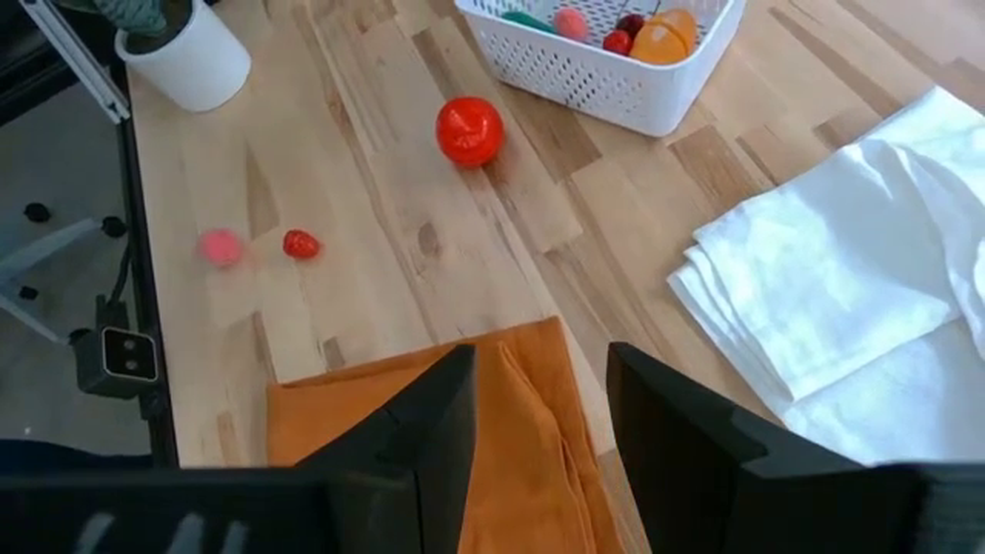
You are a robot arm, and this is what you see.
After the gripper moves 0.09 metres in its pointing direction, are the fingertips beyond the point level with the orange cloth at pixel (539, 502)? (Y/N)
N

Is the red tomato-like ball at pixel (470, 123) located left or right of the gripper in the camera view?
Left

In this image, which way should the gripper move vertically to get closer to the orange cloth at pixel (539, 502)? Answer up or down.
Down

